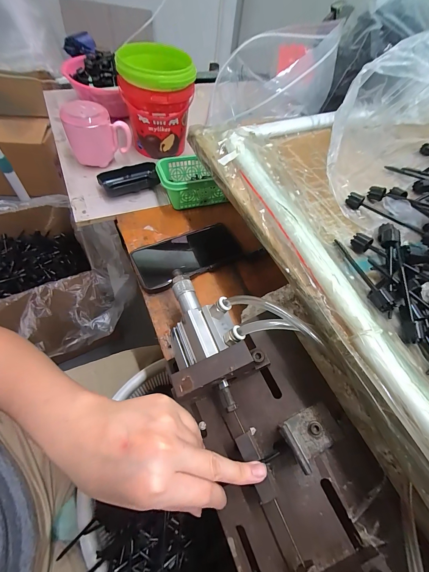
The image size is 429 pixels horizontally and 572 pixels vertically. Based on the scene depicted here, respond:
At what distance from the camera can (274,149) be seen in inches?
13.76

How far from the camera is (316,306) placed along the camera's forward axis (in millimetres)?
221

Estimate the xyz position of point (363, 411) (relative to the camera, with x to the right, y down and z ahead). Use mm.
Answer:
(148, 125, 257)

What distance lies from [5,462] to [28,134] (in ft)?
4.775

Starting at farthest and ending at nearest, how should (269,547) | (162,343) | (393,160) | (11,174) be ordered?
(11,174), (393,160), (162,343), (269,547)

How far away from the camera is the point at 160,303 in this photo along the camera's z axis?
0.358m

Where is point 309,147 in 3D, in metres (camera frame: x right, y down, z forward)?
(0.133, -0.195, 0.365)

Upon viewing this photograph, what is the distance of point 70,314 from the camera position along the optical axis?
700mm

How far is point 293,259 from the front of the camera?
0.243 m

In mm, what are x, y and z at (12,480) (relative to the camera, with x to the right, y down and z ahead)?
(-239, 230, 306)

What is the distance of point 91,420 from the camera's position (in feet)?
0.625

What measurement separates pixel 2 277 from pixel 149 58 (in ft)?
2.200

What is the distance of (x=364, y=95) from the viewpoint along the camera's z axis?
36.3 cm

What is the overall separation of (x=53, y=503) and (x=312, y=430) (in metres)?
0.374

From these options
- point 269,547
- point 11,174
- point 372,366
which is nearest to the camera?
point 372,366

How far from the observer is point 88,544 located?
351 millimetres

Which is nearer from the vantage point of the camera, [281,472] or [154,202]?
[281,472]

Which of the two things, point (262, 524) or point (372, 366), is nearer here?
point (372, 366)

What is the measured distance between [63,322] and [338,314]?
72.3 centimetres

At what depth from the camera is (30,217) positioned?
2.629 ft

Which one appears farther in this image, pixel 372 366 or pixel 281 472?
pixel 281 472

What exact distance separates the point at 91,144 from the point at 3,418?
45.8 cm

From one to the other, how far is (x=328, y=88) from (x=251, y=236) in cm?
29.4
